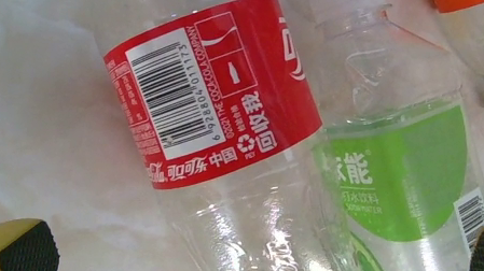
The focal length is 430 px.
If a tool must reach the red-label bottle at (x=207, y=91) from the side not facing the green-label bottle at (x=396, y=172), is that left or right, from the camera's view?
Left
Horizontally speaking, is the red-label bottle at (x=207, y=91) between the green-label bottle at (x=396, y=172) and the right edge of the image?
No
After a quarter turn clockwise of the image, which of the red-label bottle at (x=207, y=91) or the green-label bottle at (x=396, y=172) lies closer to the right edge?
The red-label bottle
